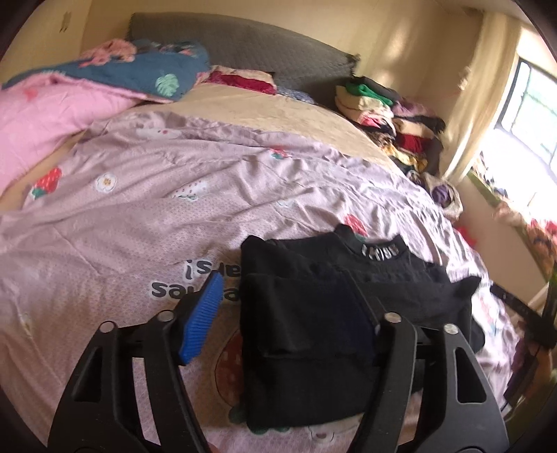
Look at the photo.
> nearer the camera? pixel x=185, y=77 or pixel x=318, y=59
Pixel x=185, y=77
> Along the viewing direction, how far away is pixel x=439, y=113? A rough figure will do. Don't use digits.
One thousand four hundred seventy-six millimetres
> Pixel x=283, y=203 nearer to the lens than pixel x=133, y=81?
Yes
